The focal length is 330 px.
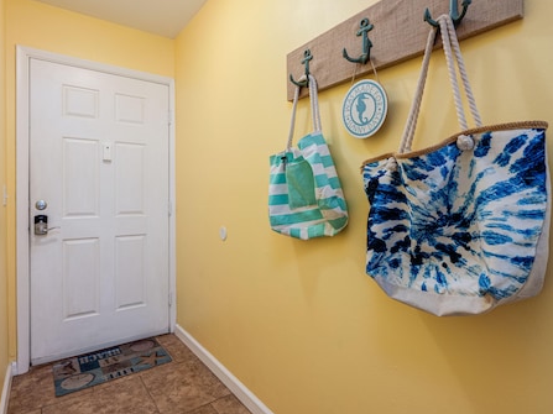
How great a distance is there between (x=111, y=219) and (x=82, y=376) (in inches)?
39.0

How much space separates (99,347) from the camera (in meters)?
2.39

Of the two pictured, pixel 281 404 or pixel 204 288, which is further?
pixel 204 288

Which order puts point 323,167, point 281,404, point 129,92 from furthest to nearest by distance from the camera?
point 129,92 → point 281,404 → point 323,167

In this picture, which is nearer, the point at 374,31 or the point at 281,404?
the point at 374,31

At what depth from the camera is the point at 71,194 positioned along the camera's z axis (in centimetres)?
222

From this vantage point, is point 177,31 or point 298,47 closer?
point 298,47

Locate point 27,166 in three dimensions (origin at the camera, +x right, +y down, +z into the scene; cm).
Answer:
(-159, -27, 208)

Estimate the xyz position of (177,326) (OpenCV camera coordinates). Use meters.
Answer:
(-0.77, 0.92, 2.61)

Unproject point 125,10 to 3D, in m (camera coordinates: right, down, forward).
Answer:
(-1.03, -1.35, 2.14)

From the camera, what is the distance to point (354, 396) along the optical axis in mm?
1194

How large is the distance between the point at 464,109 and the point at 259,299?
1247 millimetres

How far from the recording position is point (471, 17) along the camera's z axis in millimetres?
789

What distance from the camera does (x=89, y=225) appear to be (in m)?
2.30

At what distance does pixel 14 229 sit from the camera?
2.06 meters

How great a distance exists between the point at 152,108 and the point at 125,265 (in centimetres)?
121

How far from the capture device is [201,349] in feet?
7.35

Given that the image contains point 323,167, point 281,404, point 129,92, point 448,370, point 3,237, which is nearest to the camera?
point 448,370

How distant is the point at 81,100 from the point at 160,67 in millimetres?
639

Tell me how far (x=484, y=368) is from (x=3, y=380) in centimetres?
221

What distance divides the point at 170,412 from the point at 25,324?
115cm

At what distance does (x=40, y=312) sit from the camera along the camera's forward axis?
219cm

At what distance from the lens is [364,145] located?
1099mm
